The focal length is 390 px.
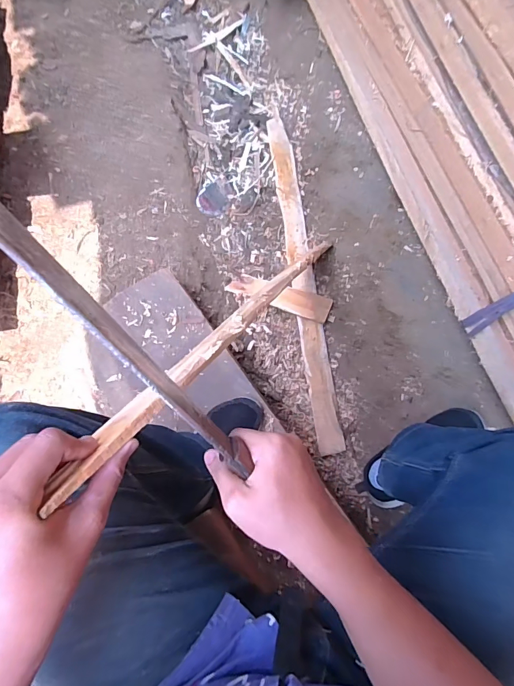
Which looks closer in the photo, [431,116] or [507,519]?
[507,519]

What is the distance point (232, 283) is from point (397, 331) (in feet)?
1.317

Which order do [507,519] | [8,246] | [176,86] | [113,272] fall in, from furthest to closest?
1. [176,86]
2. [113,272]
3. [507,519]
4. [8,246]

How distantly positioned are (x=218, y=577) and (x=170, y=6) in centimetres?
148.2

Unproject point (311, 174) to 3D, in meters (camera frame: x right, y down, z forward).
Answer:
(0.138, -0.425, 0.994)

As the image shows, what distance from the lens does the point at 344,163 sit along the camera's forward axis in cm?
93.5

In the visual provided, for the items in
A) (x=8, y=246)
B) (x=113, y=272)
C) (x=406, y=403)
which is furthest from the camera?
(x=113, y=272)

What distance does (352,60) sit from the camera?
2.766ft

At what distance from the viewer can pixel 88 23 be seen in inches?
45.63

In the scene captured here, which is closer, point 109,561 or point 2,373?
point 109,561

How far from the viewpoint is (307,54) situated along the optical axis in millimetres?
1001

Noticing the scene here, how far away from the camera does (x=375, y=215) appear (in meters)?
0.893

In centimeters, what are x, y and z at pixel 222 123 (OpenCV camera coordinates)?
(-9.3, -58.8, 105.1)

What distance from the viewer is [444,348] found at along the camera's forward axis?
2.661 ft

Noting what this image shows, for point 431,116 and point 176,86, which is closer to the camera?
point 431,116

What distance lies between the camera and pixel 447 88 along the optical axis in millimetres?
678

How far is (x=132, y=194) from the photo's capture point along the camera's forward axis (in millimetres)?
996

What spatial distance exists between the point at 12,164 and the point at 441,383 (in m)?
1.173

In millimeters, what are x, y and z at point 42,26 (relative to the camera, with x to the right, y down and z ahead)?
(-623, -922, 1146)

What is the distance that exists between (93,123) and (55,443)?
3.615 ft

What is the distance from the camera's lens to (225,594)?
16.01 inches

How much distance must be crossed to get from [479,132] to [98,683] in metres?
0.854

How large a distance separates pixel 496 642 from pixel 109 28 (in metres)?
1.570
